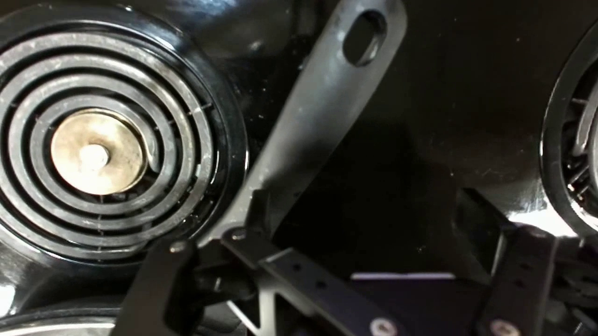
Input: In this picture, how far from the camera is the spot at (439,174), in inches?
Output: 10.6
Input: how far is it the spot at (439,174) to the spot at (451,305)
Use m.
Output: 0.198
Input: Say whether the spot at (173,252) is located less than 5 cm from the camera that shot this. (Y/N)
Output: N.
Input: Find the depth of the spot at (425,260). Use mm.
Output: 288
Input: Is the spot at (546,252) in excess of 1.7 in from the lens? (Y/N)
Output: Y.
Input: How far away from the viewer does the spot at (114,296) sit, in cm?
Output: 24.9
